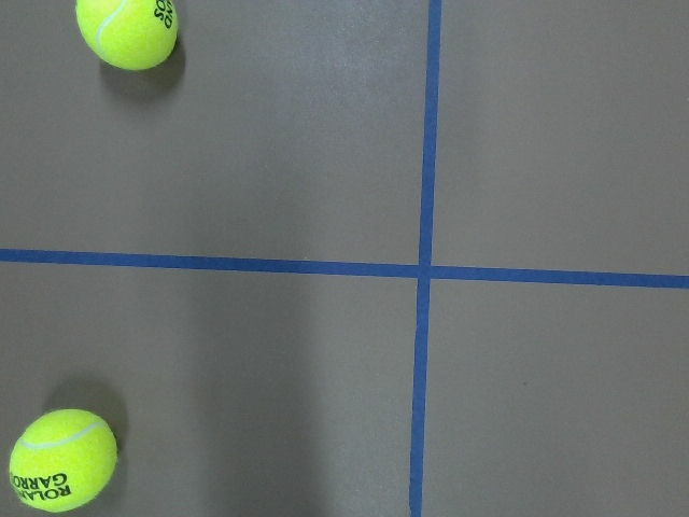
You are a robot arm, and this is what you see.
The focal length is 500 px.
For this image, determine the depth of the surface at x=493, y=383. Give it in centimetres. Roughly 38.9 cm
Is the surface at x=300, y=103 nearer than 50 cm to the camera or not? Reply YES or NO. YES
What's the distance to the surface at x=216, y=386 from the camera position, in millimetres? Roughly 392 mm
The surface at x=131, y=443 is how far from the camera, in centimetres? Roughly 39.1 cm
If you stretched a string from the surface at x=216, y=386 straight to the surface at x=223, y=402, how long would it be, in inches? Roughly 0.5 in
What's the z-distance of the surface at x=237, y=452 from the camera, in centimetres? Roughly 39.0 cm
